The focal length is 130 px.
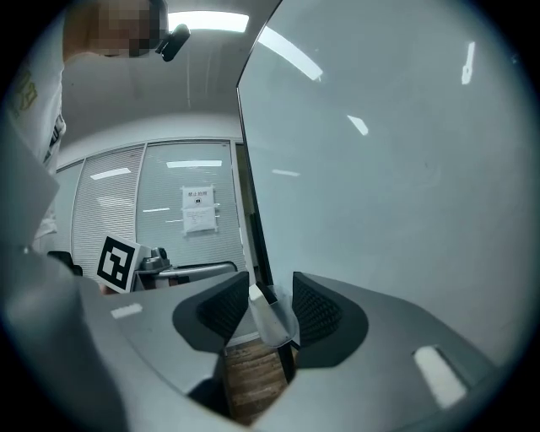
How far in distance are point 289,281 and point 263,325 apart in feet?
0.296

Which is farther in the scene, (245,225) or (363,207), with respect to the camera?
(245,225)

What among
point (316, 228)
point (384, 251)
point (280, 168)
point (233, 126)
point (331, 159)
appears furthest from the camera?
point (233, 126)

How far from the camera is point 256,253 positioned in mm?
296

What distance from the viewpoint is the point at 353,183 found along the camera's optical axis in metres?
0.109

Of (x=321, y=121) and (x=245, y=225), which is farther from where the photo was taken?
(x=245, y=225)

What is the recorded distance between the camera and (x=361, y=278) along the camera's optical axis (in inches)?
4.12

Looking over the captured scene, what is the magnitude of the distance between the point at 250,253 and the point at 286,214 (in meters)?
1.151

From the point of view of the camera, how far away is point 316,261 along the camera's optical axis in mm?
157

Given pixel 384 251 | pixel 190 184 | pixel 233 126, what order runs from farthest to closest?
1. pixel 233 126
2. pixel 190 184
3. pixel 384 251

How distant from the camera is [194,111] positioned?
4.457ft

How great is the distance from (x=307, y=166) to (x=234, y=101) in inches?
92.92

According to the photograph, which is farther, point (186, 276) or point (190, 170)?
point (190, 170)

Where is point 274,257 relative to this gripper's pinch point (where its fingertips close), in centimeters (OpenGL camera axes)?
(1.5, -3.7, -14.6)

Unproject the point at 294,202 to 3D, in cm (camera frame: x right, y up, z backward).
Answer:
(3.6, 1.7, -18.6)

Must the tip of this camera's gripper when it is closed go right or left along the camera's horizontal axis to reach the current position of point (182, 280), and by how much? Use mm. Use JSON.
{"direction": "left", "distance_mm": 102}

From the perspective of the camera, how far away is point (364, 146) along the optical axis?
0.302 ft

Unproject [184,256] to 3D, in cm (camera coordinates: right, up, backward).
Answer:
(-80.2, -39.7, -102.4)

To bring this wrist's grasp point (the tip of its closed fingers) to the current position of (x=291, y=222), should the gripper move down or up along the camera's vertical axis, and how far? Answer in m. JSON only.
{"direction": "up", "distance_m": 0.039}

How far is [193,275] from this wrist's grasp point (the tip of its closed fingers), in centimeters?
9.7

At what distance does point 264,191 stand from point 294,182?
0.095 m

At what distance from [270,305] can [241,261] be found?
1125 mm

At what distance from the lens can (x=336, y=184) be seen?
0.125 metres

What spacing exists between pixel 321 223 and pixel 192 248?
125.6 centimetres

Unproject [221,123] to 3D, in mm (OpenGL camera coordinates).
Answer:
(-671, 1231, -1471)

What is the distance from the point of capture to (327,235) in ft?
0.462

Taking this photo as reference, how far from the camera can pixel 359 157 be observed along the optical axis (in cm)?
9.9
